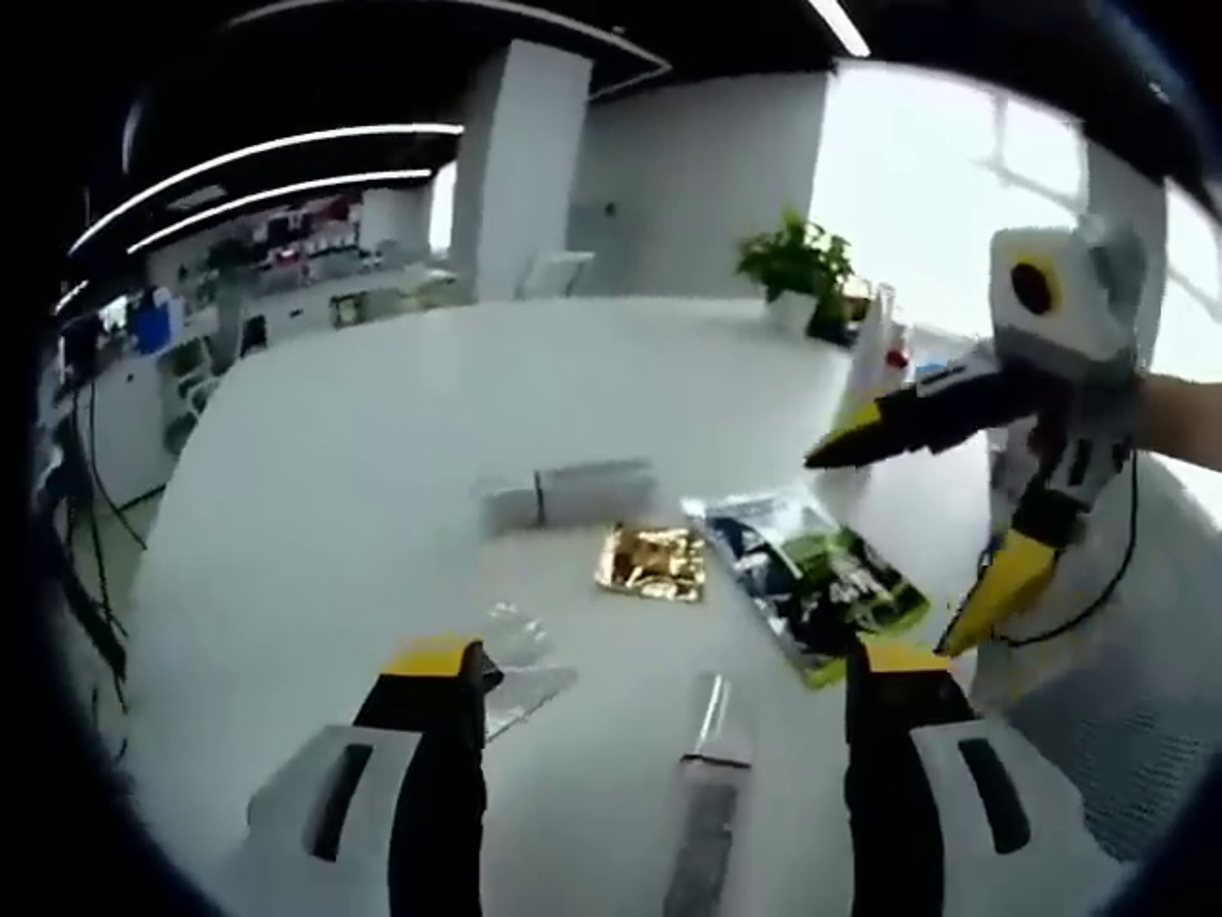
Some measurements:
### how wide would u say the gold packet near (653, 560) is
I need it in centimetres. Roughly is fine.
About 6 centimetres across.

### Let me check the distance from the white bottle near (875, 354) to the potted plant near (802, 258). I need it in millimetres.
roughly 850 millimetres

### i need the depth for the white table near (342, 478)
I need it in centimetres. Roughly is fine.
Maybe 26 centimetres.

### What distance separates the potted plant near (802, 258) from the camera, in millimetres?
That's 937 millimetres.

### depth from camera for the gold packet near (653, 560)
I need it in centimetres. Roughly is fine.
Roughly 24 centimetres from the viewpoint.

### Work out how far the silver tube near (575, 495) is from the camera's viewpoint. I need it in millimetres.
Its depth is about 255 millimetres.

